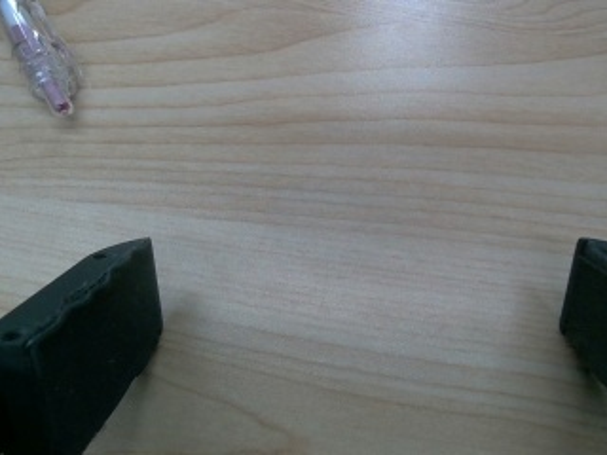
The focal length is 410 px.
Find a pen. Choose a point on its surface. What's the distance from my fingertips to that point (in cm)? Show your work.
Where the fingertips would meet: at (358, 251), depth ≈ 11.2 cm
Pen: at (48, 65), depth ≈ 12.4 cm
Forward = object depth − fingertip depth = 12.4 − 11.2 = 1.2 cm
Right of the fingertips ≈ -9.3 cm
Down from the fingertips ≈ -5.6 cm
Distance = √(forward² + right² + down²) = √(1.2² + (-9.3)² + (-5.6)²) = 10.9 cm
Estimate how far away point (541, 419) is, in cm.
8.9
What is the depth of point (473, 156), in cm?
11.9
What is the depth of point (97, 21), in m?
0.14
